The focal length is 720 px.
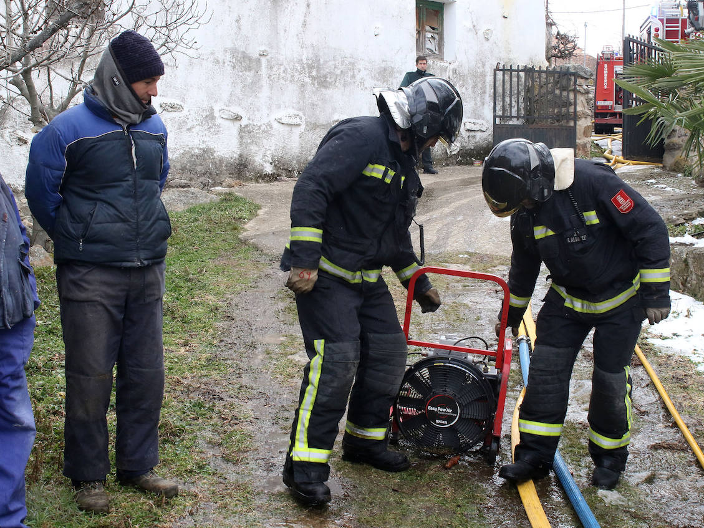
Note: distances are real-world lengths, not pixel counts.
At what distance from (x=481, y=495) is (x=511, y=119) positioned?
39.7 feet

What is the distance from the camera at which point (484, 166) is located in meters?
3.99

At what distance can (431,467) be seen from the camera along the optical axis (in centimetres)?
402

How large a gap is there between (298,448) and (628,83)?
5608 millimetres

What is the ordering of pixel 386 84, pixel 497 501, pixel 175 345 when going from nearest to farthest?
1. pixel 497 501
2. pixel 175 345
3. pixel 386 84

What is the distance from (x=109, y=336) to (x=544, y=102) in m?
13.2

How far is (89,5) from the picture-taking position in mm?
5444

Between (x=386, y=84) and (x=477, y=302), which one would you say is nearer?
(x=477, y=302)

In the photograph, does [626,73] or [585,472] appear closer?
[585,472]

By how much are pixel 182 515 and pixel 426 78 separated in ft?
8.12

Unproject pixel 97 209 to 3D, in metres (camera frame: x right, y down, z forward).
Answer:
(-1.14, -0.24, 3.19)

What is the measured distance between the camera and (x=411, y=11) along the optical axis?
1427 centimetres

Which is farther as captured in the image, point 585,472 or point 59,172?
point 585,472

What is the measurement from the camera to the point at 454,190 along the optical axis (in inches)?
481

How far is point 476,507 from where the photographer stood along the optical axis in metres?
3.64

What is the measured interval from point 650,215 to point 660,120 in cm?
400

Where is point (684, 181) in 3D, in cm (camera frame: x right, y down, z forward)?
(587, -145, 1278)

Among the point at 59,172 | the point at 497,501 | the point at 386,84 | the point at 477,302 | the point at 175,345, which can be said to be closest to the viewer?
the point at 59,172

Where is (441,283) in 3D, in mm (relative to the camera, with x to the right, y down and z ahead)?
(958, 208, 7746)

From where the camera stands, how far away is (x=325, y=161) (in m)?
3.52

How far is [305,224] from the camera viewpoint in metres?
3.48

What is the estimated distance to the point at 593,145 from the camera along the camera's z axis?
776 inches

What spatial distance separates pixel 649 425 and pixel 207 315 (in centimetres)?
370
